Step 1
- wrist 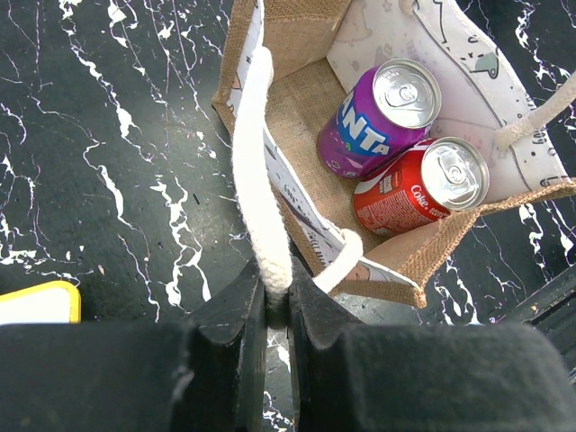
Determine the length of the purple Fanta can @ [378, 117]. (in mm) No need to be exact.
118
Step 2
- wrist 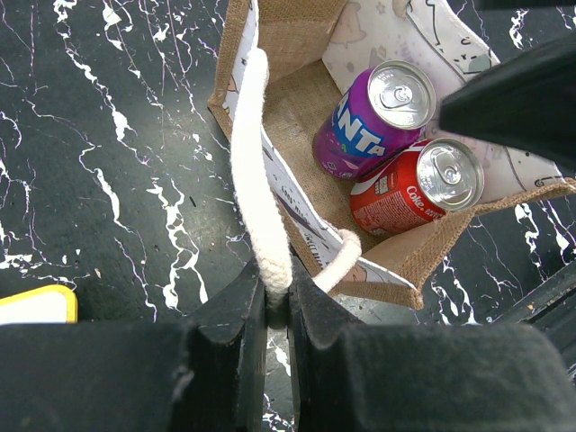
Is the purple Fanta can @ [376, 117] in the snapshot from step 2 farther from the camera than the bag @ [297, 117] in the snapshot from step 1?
No.
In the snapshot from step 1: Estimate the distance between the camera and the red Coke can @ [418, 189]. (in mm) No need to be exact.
244
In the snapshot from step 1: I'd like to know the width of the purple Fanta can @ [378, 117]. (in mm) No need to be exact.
61
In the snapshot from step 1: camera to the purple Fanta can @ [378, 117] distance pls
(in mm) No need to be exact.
244
